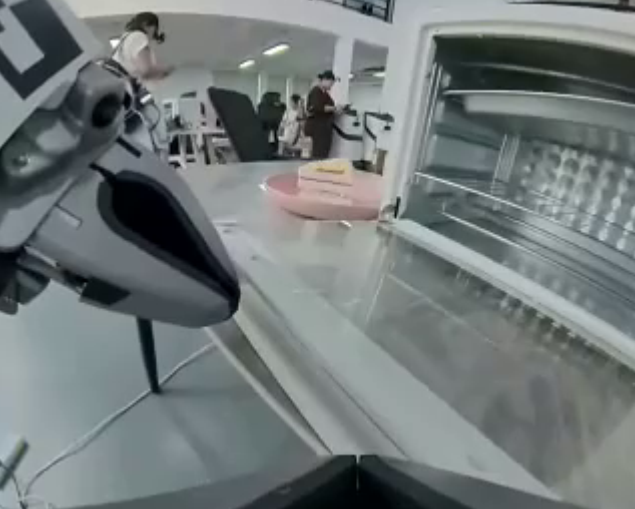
Which is farther away in this picture, the point at <367, 297> or the point at <143, 101>? the point at <143, 101>
Which is farther away in this picture, the white toaster oven at <627, 197> or the point at <151, 57>? the point at <151, 57>
Which is farther away in this picture, the point at <479, 153> or the point at <357, 125>? the point at <357, 125>
Which is farther away in this picture, the point at <243, 75> or the point at <165, 345>? the point at <243, 75>
how far between the white toaster oven at <627, 197> and the point at <479, 153> about 0.7 feet
Kindly provide the distance between the point at <367, 297> and the point at <357, 125>. about 15.7 feet
The point at <143, 101> is how far from the point at <165, 345>? about 5.3 feet
